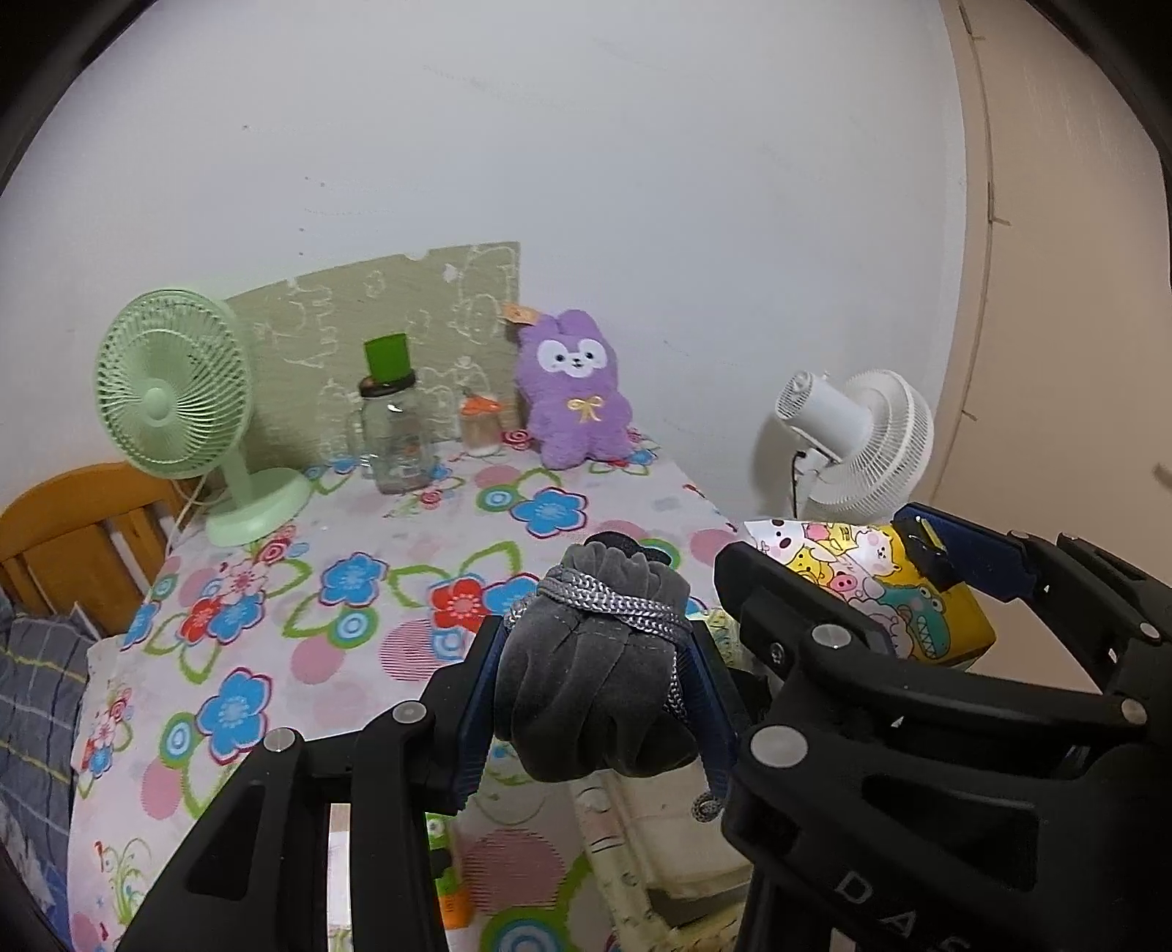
the purple plush near (568,368) aperture needed = 11.9 cm
the purple plush near (568,368) distance from lens = 54.4 cm
camera range to the small jar near (477,411) = 53.9 cm
